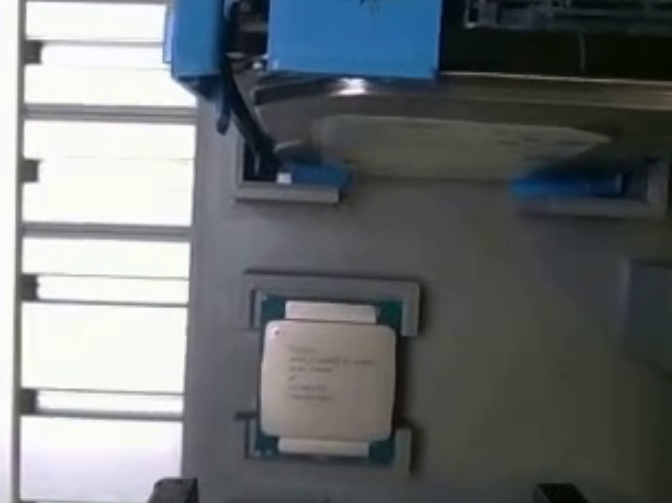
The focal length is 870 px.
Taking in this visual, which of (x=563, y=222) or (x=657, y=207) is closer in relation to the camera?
(x=657, y=207)

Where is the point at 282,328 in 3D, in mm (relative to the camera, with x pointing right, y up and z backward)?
(-17, -24, -274)

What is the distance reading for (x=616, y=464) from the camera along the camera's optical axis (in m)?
0.29

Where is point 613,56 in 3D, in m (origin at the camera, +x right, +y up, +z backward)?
(0.043, 0.030, -0.137)

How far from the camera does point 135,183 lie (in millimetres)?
291

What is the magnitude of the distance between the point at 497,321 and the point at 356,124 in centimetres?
13.1

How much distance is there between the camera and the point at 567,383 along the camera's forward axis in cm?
28.7

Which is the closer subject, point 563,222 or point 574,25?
point 574,25

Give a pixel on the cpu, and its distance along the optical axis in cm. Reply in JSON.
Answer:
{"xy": [328, 381], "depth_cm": 27.4}

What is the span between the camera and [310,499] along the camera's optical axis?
0.29 m

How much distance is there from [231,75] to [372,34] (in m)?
0.03

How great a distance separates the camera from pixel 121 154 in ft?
0.95

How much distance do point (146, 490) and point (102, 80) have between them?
14.2 cm

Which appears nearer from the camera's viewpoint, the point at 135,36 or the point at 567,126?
the point at 567,126

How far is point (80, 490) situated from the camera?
295 millimetres

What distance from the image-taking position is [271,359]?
0.898ft

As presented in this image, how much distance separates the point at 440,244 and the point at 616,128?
124 millimetres

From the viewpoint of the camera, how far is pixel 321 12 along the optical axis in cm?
13.0
